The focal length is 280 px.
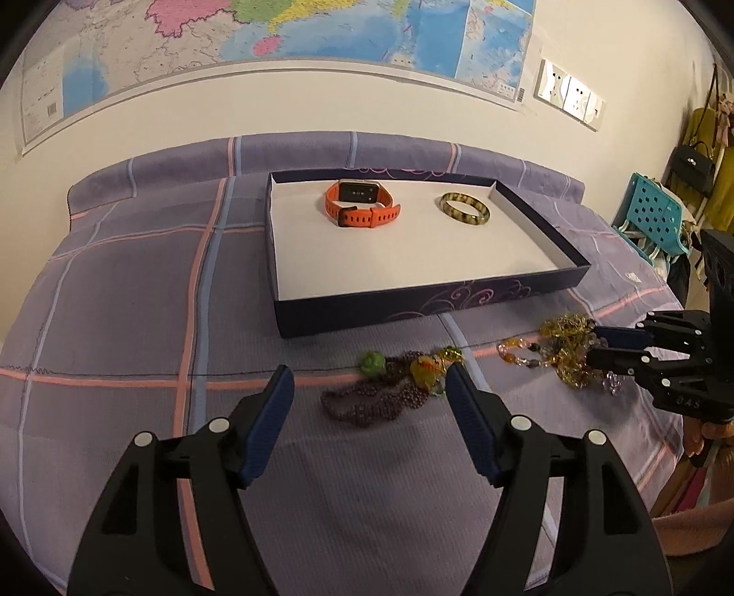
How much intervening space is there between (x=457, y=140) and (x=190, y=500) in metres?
0.53

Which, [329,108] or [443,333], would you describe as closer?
[443,333]

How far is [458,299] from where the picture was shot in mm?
184

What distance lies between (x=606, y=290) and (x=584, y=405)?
7.49 inches

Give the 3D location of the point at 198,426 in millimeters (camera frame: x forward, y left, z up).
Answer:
(112, 85, -65)

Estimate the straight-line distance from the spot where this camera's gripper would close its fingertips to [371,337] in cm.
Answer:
4.1

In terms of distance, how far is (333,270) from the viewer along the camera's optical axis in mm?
206

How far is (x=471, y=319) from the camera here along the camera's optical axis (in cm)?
19.3

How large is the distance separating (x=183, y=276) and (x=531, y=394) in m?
0.26

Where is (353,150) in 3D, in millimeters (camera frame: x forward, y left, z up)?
(359, 21, 206)

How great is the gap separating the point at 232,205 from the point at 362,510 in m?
0.28

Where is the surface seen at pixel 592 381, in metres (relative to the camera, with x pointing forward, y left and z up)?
(0.158, -0.171, -0.065)

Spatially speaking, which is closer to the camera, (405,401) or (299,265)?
(405,401)

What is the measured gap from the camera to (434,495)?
107 millimetres

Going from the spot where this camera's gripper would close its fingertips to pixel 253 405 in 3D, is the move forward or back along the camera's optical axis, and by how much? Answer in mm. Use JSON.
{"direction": "back", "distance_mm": 47}

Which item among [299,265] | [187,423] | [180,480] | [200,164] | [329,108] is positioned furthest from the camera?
[329,108]

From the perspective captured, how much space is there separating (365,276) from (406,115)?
0.30m

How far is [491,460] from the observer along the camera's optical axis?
63 mm

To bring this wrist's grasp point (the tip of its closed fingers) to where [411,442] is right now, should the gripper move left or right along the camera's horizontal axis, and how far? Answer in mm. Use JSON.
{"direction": "right", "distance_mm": 22}

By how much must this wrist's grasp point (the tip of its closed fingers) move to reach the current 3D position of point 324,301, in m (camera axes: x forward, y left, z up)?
(0.017, 0.023, 0.032)

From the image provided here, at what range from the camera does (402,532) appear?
0.304 ft

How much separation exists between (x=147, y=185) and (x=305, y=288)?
0.32 metres

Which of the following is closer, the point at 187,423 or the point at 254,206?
the point at 187,423

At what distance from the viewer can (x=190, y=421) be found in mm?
112

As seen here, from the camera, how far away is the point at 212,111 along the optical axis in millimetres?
277

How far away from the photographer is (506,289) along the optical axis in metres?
0.20

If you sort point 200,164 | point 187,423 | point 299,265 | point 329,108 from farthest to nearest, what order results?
1. point 329,108
2. point 200,164
3. point 299,265
4. point 187,423
